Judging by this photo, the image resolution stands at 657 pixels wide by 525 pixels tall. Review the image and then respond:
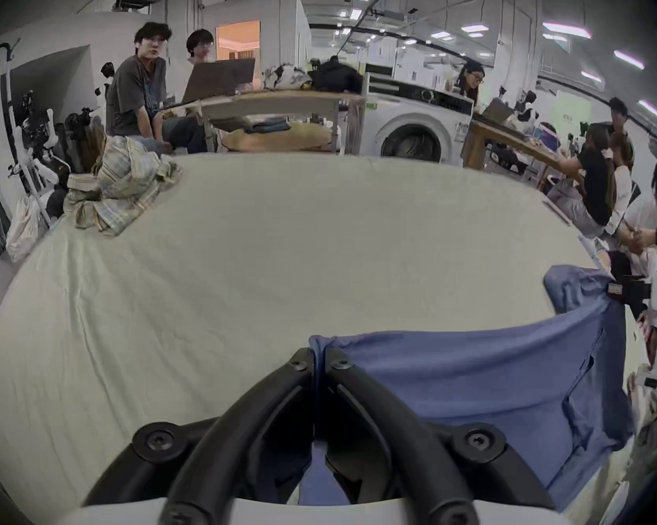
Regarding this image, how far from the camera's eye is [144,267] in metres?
0.275

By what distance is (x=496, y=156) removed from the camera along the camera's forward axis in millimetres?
2925

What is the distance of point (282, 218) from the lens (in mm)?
391

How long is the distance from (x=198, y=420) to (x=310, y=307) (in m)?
0.181

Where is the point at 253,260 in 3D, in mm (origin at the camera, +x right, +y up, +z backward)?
(-109, 2, -313)

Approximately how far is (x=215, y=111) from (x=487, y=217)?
1.320m

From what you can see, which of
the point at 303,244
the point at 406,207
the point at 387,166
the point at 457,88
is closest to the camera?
the point at 303,244

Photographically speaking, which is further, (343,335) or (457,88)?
(457,88)

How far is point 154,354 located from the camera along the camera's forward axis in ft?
0.637

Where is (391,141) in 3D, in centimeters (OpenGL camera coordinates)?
(32.3, 60.4, -99.4)

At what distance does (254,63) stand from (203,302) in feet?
4.903

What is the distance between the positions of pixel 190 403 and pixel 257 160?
0.631m

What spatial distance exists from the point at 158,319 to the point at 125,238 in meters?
0.228

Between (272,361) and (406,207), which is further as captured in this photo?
(406,207)

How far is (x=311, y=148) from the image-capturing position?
43.51 inches

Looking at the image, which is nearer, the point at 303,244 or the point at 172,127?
the point at 303,244

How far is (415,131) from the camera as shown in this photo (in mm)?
952

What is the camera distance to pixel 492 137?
2.956ft

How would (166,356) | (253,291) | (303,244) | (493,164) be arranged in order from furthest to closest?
(493,164), (303,244), (253,291), (166,356)

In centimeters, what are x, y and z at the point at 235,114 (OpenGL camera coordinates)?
(-49.1, 79.4, -96.0)

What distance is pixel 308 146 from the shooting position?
1.109 meters

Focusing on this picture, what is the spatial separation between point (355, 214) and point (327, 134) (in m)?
1.101

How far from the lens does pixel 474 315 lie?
0.902 feet
